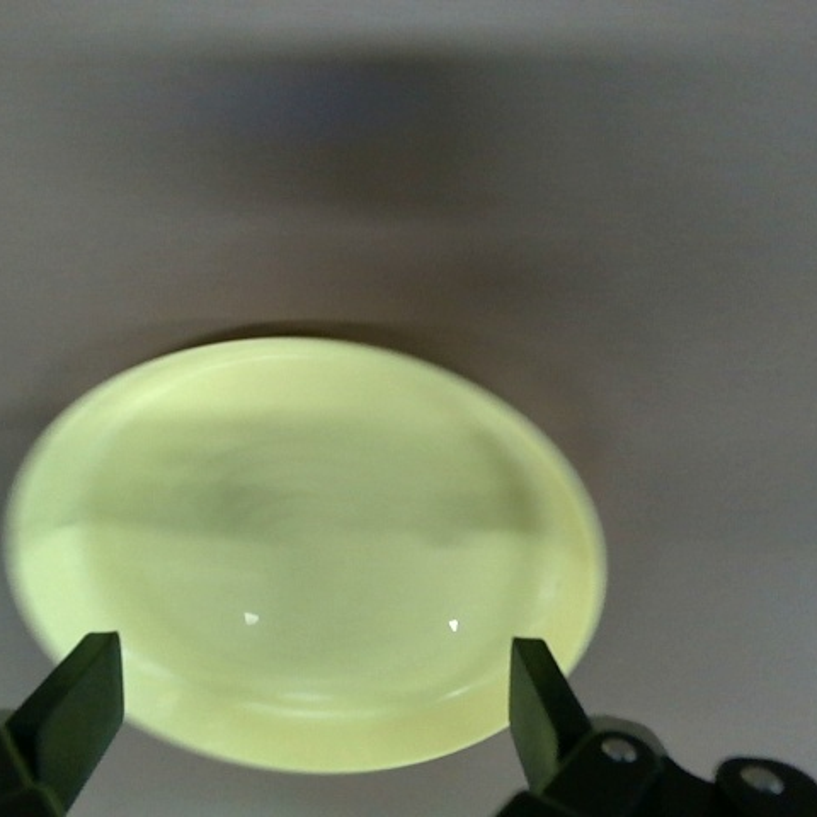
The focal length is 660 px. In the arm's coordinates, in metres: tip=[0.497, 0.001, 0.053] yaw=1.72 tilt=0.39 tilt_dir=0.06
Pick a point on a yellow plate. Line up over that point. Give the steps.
Yellow plate: pixel (312, 543)
Going straight down, the gripper lands at: (336, 509)
Gap right in the picture ≈ -0.008 m
Gap up in the picture ≈ -0.015 m
Picture right, in the arm's axes = (cos(yaw), sin(yaw)) = (cos(1.72), sin(1.72)) = (-0.149, 0.989)
Picture up, in the arm's axes = (-sin(yaw), cos(yaw)) = (-0.989, -0.149)
Move = gap right × picture right + gap up × picture up = -0.008 × (-0.149, 0.989) + (-0.015) × (-0.989, -0.149) = (0.016, -0.006) m
Target = tip + move = (0.497, 0.001) + (0.016, -0.006) = (0.513, -0.005) m
Distance to move = √(0.016² + (-0.006)²) = 0.017 m
Lined up before the move (within 0.02 m)? 0.017 < 0.02, so yes
